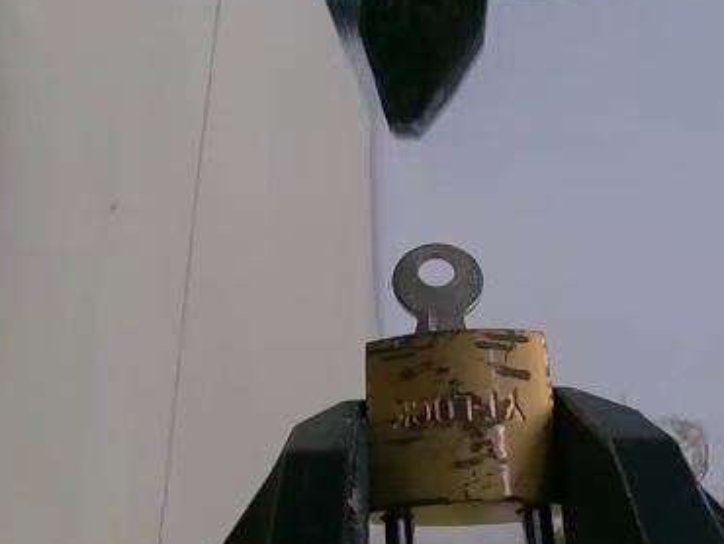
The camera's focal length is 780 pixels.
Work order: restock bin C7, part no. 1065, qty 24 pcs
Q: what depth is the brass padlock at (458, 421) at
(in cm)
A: around 9.2 centimetres
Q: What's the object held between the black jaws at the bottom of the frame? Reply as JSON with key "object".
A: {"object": "padlock"}
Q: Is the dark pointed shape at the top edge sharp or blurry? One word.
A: Blurry
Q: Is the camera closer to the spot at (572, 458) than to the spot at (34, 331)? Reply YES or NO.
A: YES
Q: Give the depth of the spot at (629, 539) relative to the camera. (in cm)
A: around 6.7 centimetres
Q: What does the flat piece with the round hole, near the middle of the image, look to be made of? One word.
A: Metal
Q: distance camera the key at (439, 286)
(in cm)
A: around 11.1 centimetres
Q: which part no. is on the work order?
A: The part number on the work order is 1065.
